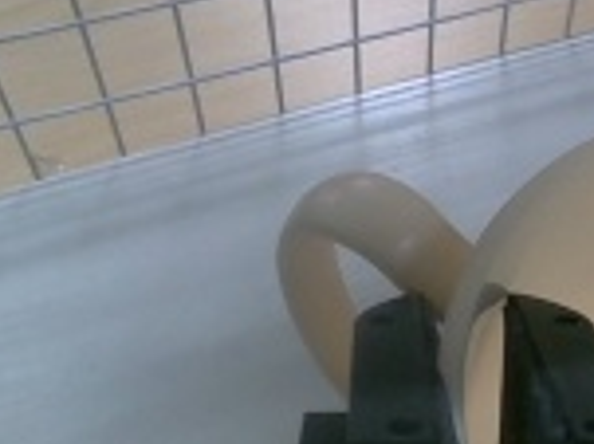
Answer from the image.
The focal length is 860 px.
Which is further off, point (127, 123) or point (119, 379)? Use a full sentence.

From the camera's viewpoint, the farther of point (127, 123) and point (119, 379) is point (127, 123).

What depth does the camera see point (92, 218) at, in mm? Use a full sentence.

From the viewpoint of this photo, point (92, 218) is 251 mm away.

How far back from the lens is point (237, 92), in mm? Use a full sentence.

The camera is separated from point (237, 92) by 298 mm.

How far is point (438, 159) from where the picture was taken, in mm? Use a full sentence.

From the viewpoint of this photo, point (438, 159) is 258 mm away.

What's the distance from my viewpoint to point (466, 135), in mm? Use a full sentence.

The photo places point (466, 135) at a depth of 265 mm.

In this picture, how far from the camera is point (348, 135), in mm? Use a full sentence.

From the viewpoint of this photo, point (348, 135) is 268 mm away.

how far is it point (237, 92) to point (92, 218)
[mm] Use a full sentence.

The direct distance between point (237, 92) and point (92, 218) works out to 74 mm.

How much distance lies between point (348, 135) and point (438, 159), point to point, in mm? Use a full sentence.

The segment joining point (348, 135) and point (438, 159) has a length of 30 mm.

